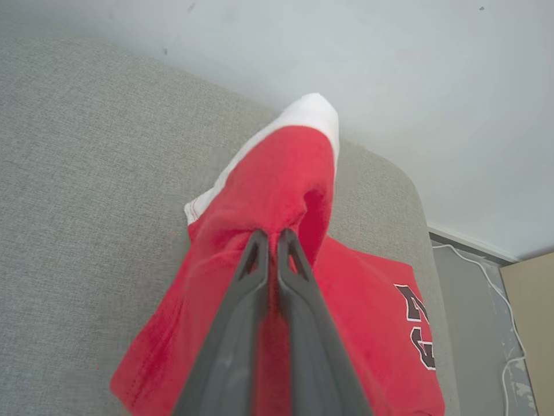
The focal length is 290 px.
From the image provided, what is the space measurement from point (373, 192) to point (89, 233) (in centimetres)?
33.2

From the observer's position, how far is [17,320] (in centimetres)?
17.7

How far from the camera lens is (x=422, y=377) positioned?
10.07 inches

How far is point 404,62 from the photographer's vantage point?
1.453 feet

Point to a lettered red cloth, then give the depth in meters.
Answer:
[376, 300], 0.268 meters

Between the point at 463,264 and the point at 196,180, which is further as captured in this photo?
the point at 463,264

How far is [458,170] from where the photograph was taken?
24.70 inches

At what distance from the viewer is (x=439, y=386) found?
26.2 centimetres

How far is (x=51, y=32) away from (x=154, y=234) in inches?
10.09

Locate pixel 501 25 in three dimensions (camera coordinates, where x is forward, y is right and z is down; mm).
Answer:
(379, 318, -258)

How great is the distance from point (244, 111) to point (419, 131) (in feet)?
1.25

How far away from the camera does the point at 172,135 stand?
284mm

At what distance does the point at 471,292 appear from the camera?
806 mm

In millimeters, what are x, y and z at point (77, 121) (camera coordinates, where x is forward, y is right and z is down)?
(249, -176, -76)

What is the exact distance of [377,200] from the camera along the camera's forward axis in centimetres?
39.0

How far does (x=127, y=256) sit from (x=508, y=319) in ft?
3.39

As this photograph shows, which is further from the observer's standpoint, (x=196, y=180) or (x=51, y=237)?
(x=196, y=180)

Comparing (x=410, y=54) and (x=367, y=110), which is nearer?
(x=410, y=54)
